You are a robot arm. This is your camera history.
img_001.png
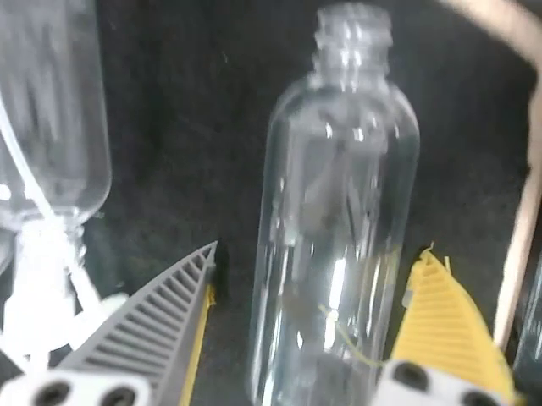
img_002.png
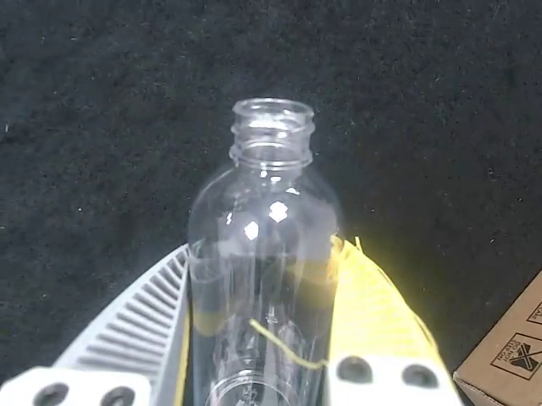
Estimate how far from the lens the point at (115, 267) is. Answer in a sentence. The point at (115, 267) appears at a camera distance of 6.8 inches.
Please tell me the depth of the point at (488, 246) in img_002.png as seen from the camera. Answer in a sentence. The estimated depth of the point at (488, 246) in img_002.png from the camera is 8.3 inches.
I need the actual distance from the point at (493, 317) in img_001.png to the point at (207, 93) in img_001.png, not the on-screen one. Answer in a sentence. The distance separating the point at (493, 317) in img_001.png and the point at (207, 93) in img_001.png is roughly 5.1 inches.
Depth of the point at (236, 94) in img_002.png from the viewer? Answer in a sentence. The distance between the lens and the point at (236, 94) in img_002.png is 7.4 inches.
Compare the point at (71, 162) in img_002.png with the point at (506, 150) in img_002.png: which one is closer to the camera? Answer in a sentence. Comparing the point at (71, 162) in img_002.png with the point at (506, 150) in img_002.png, the nearer to the camera is the point at (71, 162) in img_002.png.
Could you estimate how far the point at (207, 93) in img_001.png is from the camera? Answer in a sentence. In camera coordinates, the point at (207, 93) in img_001.png has a depth of 5.5 inches.
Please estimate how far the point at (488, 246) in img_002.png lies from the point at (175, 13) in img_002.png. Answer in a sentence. The distance separating the point at (488, 246) in img_002.png and the point at (175, 13) in img_002.png is roughly 8.0 inches.
